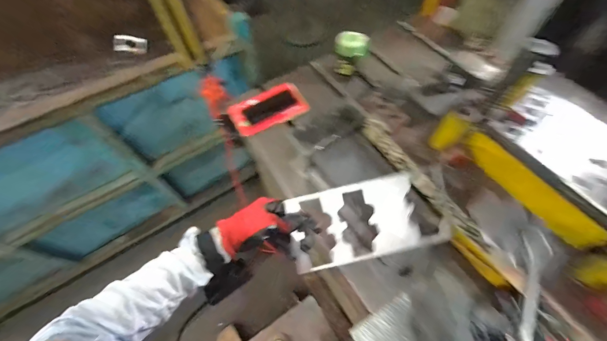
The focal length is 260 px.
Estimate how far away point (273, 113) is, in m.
0.73
